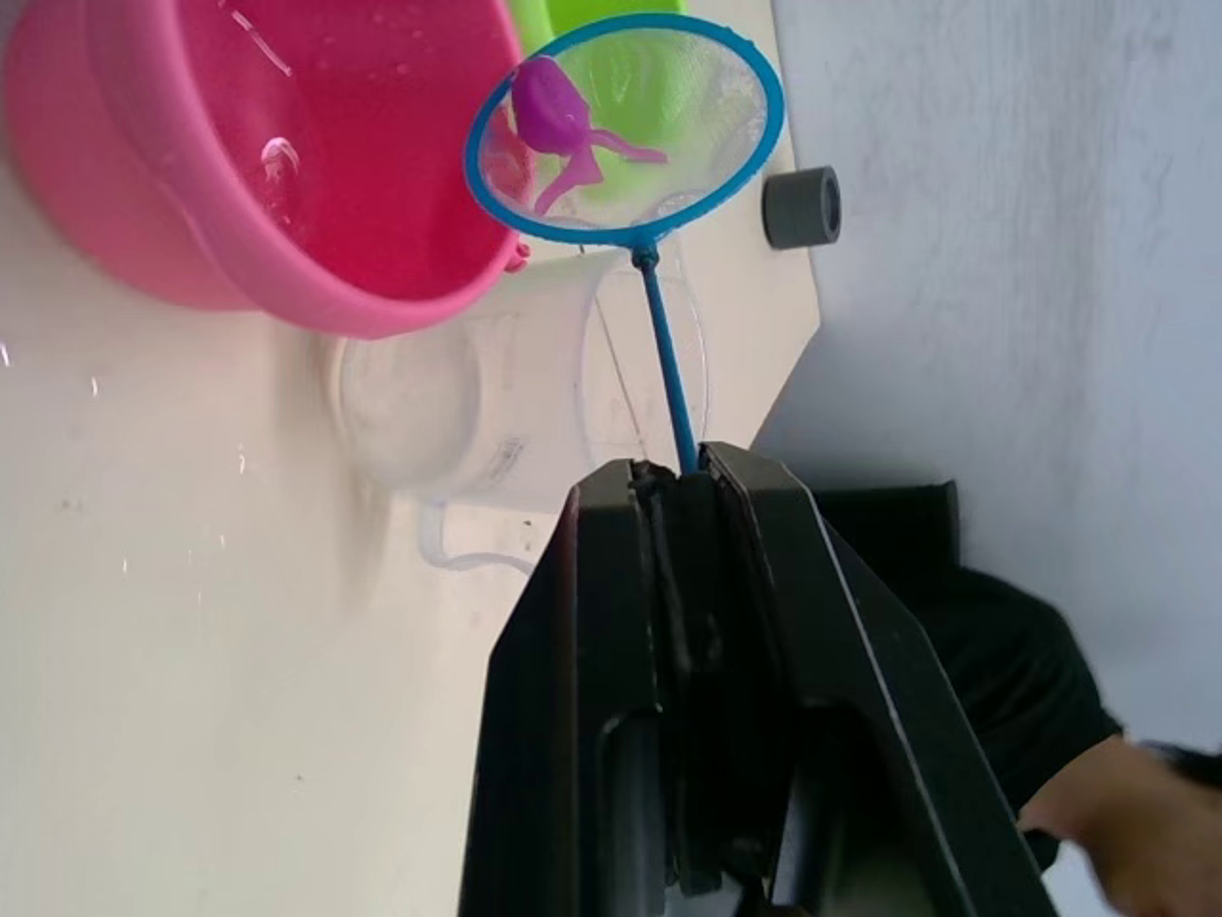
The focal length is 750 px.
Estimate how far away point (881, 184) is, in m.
0.704
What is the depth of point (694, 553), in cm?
7.2
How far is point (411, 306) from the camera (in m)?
0.178
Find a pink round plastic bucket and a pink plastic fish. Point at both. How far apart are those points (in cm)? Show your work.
Pink round plastic bucket: pixel (138, 119), depth ≈ 13.3 cm
Pink plastic fish: pixel (548, 106), depth ≈ 18.1 cm
Gap in the image plane ≈ 7.4 cm
Depth gap = 18.1 - 13.3 = 4.8 cm
Total distance = √(gap in the image plane² + depth gap²) = √(7.4² + 4.8²) = 8.8 cm
